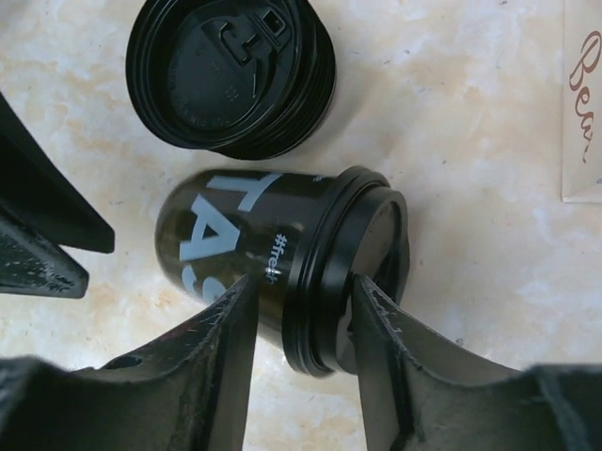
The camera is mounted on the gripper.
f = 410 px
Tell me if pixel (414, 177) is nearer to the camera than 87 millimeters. No.
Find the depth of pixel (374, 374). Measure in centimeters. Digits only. 9.4
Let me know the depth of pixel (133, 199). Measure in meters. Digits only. 0.266
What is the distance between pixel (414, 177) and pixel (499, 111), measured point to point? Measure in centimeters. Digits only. 5.5
